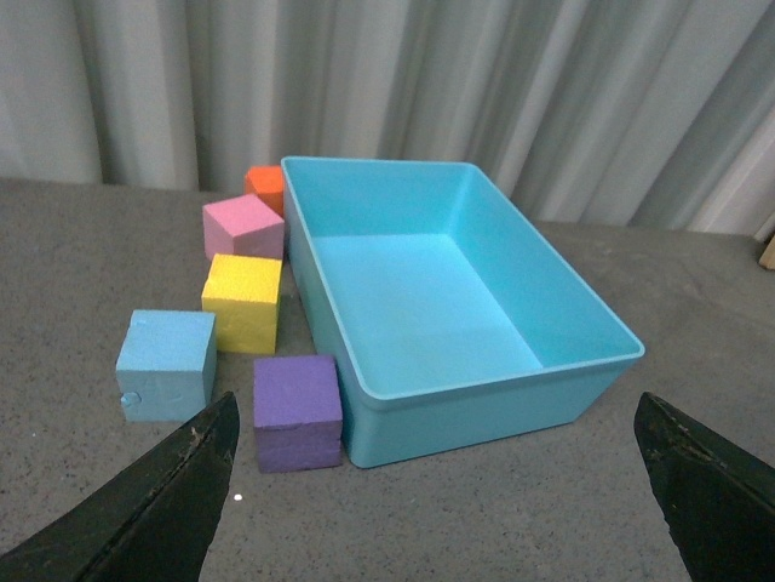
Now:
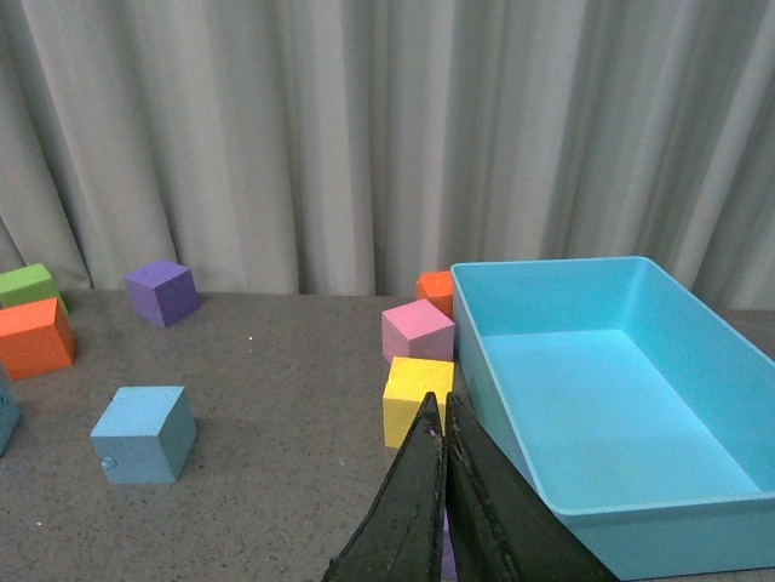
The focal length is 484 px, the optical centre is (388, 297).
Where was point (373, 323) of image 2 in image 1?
[195, 220]
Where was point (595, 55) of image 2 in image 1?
out of view
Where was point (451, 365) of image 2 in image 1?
[278, 263]
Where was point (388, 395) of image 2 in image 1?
[207, 295]
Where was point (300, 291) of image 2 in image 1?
[104, 180]
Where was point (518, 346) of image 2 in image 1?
[351, 247]
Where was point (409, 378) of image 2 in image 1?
[232, 277]
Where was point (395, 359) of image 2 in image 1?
[216, 256]
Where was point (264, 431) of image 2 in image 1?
[57, 339]
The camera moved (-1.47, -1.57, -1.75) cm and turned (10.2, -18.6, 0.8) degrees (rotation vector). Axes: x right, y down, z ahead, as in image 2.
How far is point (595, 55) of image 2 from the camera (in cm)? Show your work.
Same point in image 1: out of view, so can't triangulate
Depth ≈ 56.6 cm
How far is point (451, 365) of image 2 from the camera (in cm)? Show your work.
Same point in image 1: (278, 263)
Lens distortion: small
Corrected for the turn = (278, 263) rotated by (-10.2, 18.6, -0.8) degrees = (438, 350)
Shift in y = 350 - 365 = -15 px
Pixels from centre = 350 - 297 = 53 px
Depth = (focal length · move down - pixels from centre · move ahead) / shift = (484 · (-1.57) - 53 · (-1.75)) / (-15) = (-759.88 - (-92.75)) / (-15) = -667.13 / (-15) = 44.5 cm
